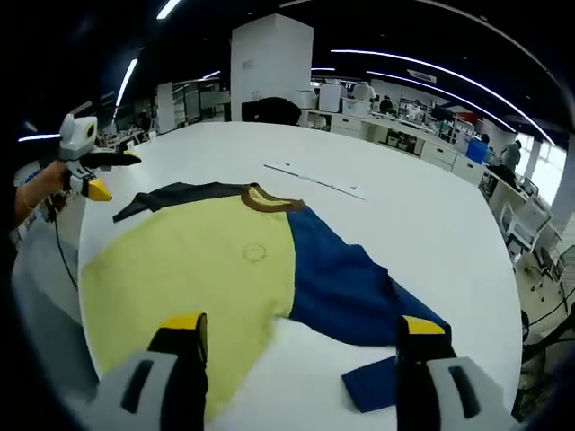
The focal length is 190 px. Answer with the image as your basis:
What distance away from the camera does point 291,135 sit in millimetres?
846

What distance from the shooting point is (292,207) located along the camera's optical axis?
343 millimetres

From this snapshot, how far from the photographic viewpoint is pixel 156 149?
2.672 ft

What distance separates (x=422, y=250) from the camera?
27.6 cm

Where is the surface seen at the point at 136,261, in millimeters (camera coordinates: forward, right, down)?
(224, -265, 54)

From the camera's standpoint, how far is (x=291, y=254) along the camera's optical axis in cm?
25.4

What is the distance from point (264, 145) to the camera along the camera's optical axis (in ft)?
2.283

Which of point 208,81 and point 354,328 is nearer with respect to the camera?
point 354,328

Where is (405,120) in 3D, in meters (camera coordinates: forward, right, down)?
(3.849, 2.875, -2.890)

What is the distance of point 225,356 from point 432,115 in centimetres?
626.7

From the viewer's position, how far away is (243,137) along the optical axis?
812 millimetres

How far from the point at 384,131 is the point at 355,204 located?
173.41 inches

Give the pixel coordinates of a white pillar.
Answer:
(269, 63)

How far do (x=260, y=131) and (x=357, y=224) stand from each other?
85.4cm

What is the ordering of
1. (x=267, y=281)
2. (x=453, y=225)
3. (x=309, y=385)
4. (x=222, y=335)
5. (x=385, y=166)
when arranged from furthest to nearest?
(x=385, y=166)
(x=453, y=225)
(x=267, y=281)
(x=222, y=335)
(x=309, y=385)

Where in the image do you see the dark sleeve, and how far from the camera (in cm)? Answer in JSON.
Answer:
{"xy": [180, 193], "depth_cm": 38.1}

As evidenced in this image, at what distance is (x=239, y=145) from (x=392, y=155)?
0.642 m

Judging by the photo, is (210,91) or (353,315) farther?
(210,91)

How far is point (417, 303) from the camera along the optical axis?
171 millimetres
